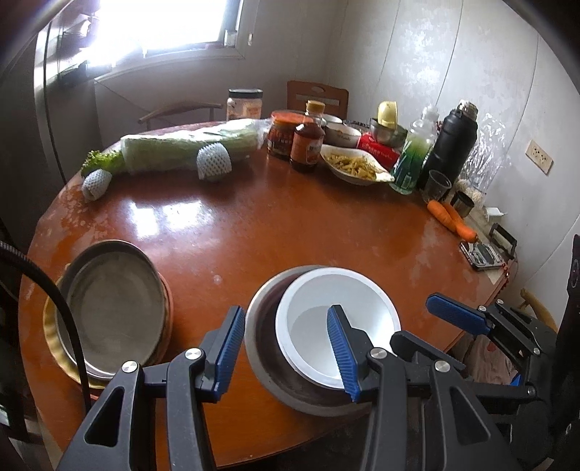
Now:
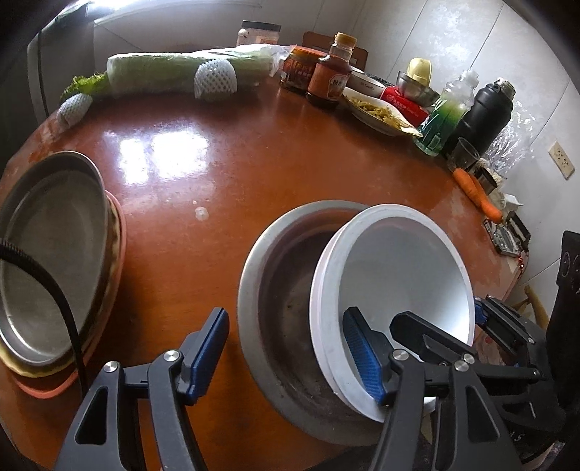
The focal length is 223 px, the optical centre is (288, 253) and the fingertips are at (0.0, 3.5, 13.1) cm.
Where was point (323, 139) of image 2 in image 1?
[306, 202]
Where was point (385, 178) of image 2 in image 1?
[362, 229]
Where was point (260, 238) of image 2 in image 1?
[257, 293]
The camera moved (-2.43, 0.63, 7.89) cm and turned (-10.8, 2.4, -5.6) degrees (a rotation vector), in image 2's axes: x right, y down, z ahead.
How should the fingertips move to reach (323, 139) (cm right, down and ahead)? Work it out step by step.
Same point in image 1: (306, 202)
Lens distortion: too large to triangulate
Estimated depth ~ 26.5 cm
Right of the camera ~ 4.7 cm
Down from the camera ~ -15.1 cm
Offset = (right, down, depth) - fingertips = (4.7, -15.1, 26.5) - (0.0, 3.5, 13.1) = (4.7, -18.6, 13.4) cm
Would closing now pinch that exact spot? no
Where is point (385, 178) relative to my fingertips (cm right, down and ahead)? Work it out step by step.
Same point in image 1: (362, 229)
Lens distortion: too large to triangulate
Estimated depth ~ 25.7 cm
Right of the camera ~ 12.6 cm
Down from the camera ~ -9.7 cm
Offset = (right, down, depth) - fingertips = (12.6, -9.7, 25.7) - (0.0, 3.5, 13.1) = (12.6, -13.2, 12.6) cm
Would closing now pinch that exact spot? no
